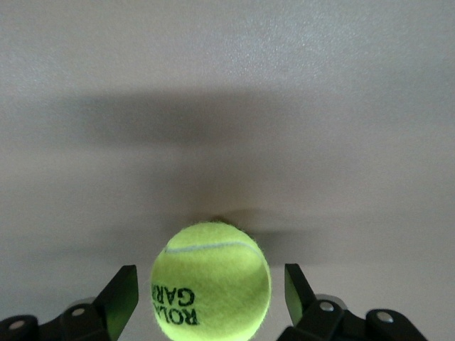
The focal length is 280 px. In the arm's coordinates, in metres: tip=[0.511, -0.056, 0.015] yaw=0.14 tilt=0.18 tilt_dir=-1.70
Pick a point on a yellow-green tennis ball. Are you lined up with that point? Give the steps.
Yellow-green tennis ball: at (212, 282)
Going straight down, the gripper lands at: (211, 271)
Gap right in the image ≈ 0.003 m
Gap up in the image ≈ 0.017 m, ignoring height (the point only appears below the landing spot because of the viewpoint)
Image right, in the arm's axes = (cos(yaw), sin(yaw)) = (cos(0.14), sin(0.14)) = (0.990, 0.140)
Image up, in the arm's axes = (-sin(yaw), cos(yaw)) = (-0.140, 0.990)
Move = gap right × image right + gap up × image up = 0.003 × (0.990, 0.140) + 0.017 × (-0.140, 0.990) = (0.001, 0.017) m
New position = tip + move = (0.511, -0.056) + (0.001, 0.017) = (0.512, -0.039) m
Distance to move = √(0.001² + 0.017²) = 0.017 m
Lined up (within 0.02 m)? 0.017 < 0.02, so yes
